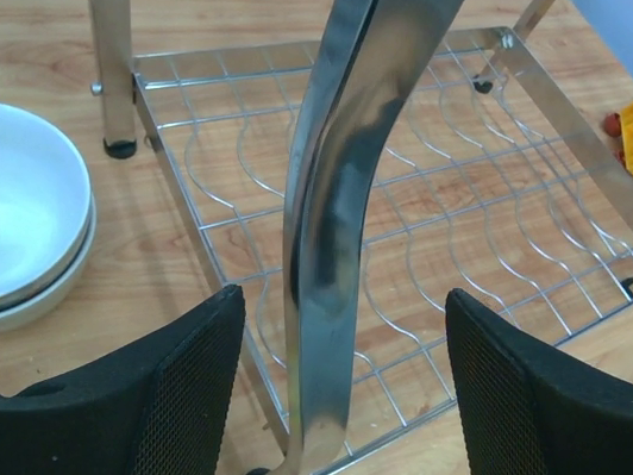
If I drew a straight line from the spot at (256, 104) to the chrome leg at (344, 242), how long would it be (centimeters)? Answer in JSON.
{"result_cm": 35.1}

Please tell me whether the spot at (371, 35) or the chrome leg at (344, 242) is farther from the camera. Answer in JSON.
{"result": "chrome leg at (344, 242)"}

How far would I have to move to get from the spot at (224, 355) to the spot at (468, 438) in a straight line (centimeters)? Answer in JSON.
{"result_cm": 6.3}

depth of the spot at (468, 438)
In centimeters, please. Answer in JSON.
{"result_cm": 12.3}

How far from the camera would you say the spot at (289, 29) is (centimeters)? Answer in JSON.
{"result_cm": 51.3}

